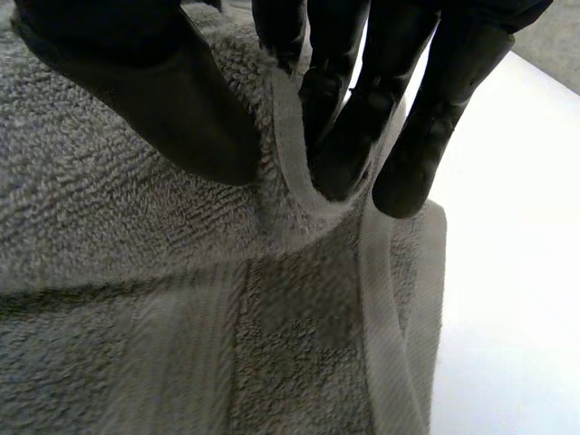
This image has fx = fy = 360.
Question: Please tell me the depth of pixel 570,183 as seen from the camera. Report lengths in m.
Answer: Somewhere near 0.342m.

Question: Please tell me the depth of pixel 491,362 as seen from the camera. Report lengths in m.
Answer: Somewhere near 0.183m.

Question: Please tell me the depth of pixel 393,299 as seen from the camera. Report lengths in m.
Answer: Somewhere near 0.167m.

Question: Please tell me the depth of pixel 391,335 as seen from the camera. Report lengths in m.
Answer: Somewhere near 0.153m.

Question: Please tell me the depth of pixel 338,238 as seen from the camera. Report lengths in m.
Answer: Somewhere near 0.170m.

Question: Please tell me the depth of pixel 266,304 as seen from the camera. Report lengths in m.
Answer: Somewhere near 0.148m.

